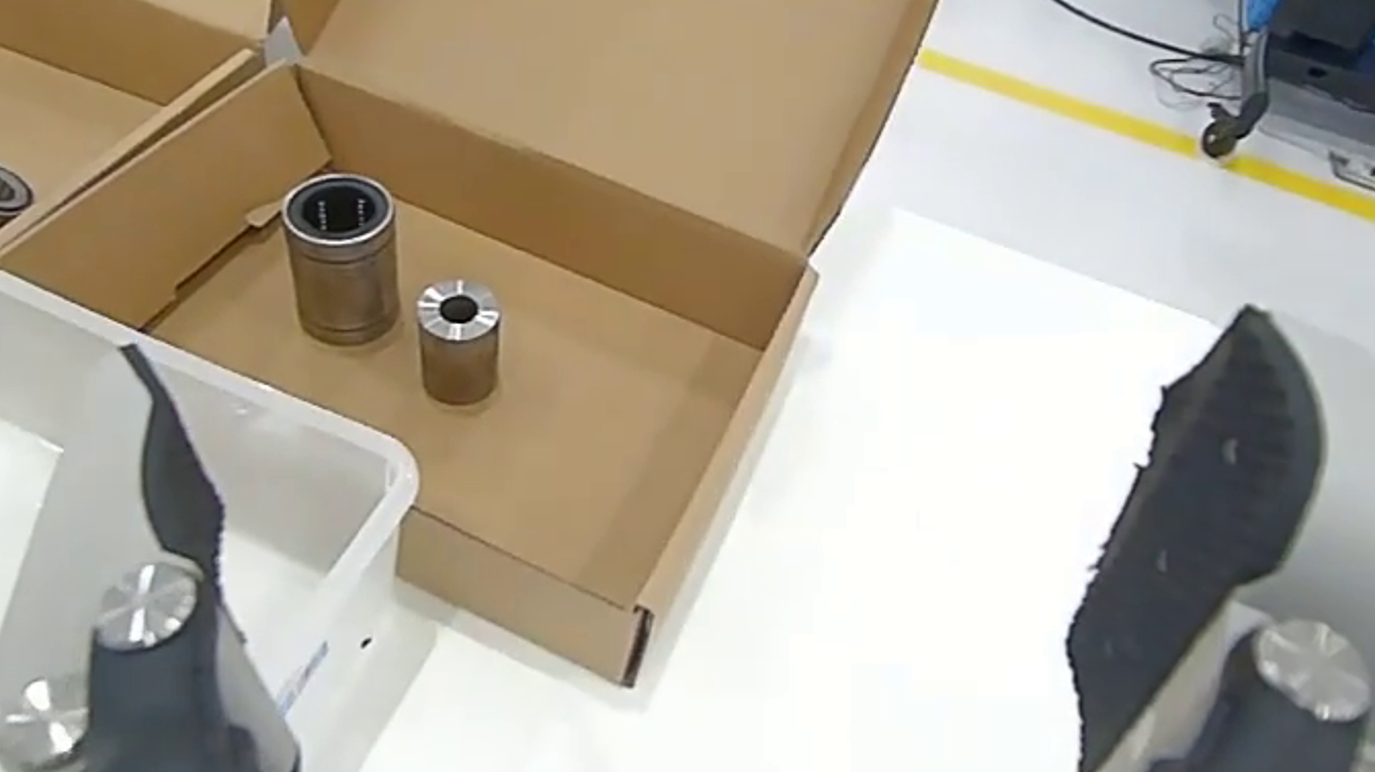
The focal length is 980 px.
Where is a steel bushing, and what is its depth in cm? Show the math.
Location: (341, 248)
Edges: (336, 172), (345, 344)
Size in pixels = √((345 - 336)² + (344 - 172)²) = 172 px
Actual size ≈ 8.4 cm
Distance from the camera = focal length × actual size / size in pixels = 980 × 8.4 / 172 = 47.9 cm
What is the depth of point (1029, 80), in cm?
205.1
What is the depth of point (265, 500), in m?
0.391
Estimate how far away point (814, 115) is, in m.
0.501
